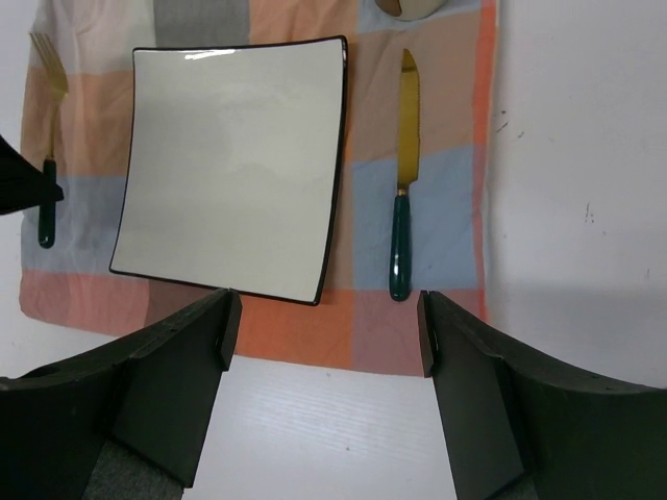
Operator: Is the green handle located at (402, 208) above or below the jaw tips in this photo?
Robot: Above.
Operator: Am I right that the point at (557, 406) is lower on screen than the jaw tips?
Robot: Yes.
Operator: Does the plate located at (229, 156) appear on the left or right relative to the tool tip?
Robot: Left.
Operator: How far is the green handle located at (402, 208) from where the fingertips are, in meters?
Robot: 0.176 m.
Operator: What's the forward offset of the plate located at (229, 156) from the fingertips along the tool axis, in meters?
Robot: 0.211 m.
